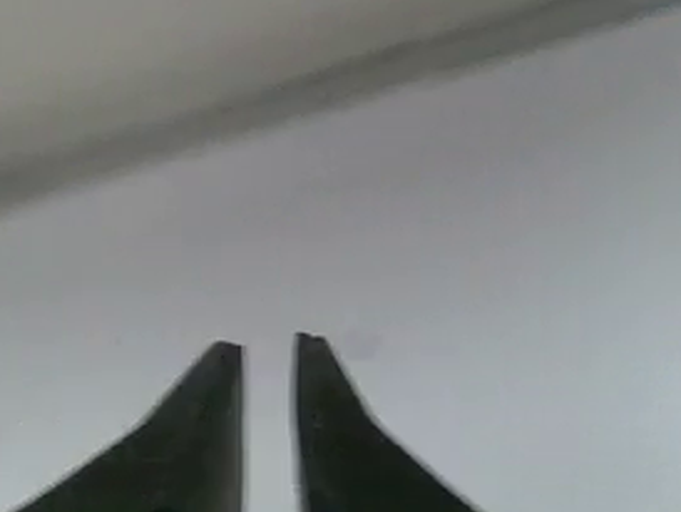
> What is the depth value of pixel (197, 105)?
19.9 inches
> distance pixel (505, 485) and pixel (284, 78)
8.9 inches
> Could you tell me how far apart pixel (197, 105) and pixel (219, 160) really are?
1.4 inches
> What's the camera's distance to pixel (339, 202)?
17.8 inches
